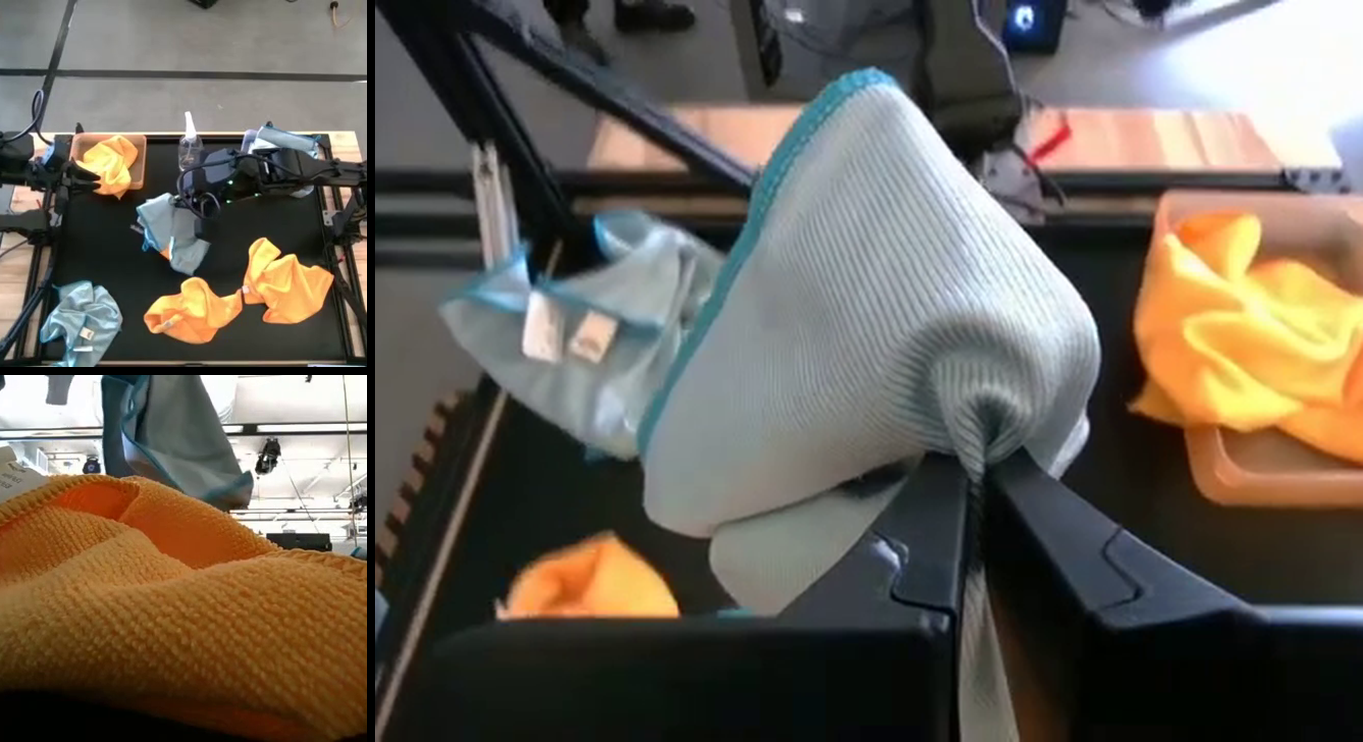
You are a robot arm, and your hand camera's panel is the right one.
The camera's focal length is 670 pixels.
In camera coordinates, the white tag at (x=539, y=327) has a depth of 0.54 meters.
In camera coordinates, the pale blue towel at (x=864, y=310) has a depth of 0.10 meters.
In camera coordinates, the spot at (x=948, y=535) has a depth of 0.07 meters.
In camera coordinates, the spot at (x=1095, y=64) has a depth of 2.16 meters.
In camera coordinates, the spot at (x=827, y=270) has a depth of 0.11 meters.
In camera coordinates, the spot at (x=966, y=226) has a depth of 0.10 meters.
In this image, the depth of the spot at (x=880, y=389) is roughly 0.10 meters.
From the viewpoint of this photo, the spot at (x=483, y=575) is 0.47 meters away.
